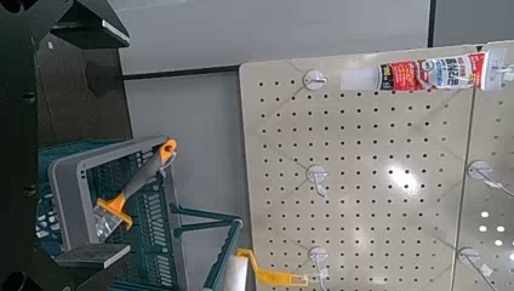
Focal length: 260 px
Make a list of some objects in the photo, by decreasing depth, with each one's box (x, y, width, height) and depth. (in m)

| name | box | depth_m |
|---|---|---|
| metal pegboard hook | [309, 247, 20, 44] | 0.536 |
| metal pegboard hook | [307, 166, 22, 33] | 0.500 |
| metal pegboard hook | [458, 247, 39, 44] | 0.497 |
| beige pegboard | [240, 46, 235, 245] | 0.491 |
| paint roller | [224, 249, 85, 42] | 0.480 |
| beige pegboard | [455, 41, 59, 250] | 0.477 |
| metal pegboard hook | [303, 70, 24, 21] | 0.465 |
| metal pegboard hook | [468, 161, 46, 35] | 0.460 |
| metal pegboard hook | [481, 48, 33, 43] | 0.347 |
| caulk tube | [341, 50, 167, 41] | 0.343 |

